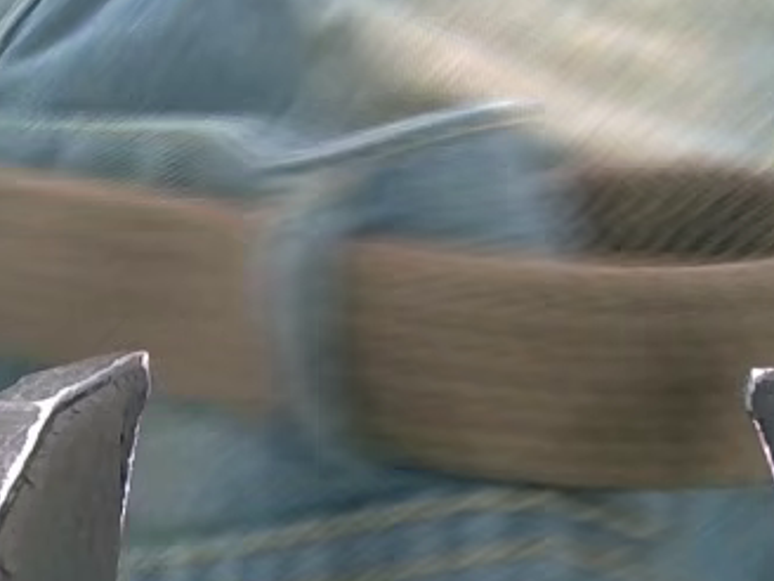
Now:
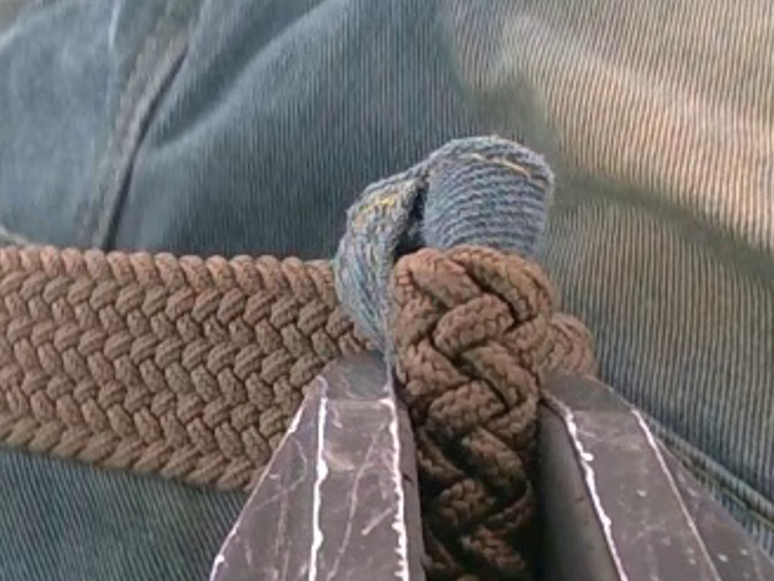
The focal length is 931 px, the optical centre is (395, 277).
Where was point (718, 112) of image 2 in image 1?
[489, 59]
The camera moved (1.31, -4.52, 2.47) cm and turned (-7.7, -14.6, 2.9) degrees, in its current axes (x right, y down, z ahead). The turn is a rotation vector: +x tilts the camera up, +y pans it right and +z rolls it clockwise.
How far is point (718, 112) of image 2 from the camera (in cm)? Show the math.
In image 1: (489, 59)
Lens distortion: small
Without the rotation = (489, 59) rotated by (7.7, 14.6, -2.9) degrees = (735, -108)
Parallax in y = -108 - 112 = -220 px
Pixels from centre = -108 - 277 = -385 px
Depth = (focal length * move down - pixels from centre * move ahead) / parallax = (931 * (-4.52) - (-385) * 2.47) / (-220) = (-4208.12 - (-950.95)) / (-220) = -3257.17 / (-220) = 14.8 cm
